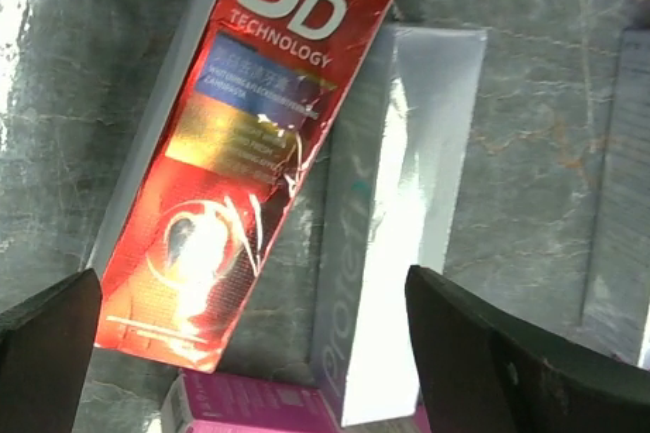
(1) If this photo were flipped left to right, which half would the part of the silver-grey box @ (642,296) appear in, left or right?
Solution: left
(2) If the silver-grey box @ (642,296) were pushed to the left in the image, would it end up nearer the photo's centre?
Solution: yes
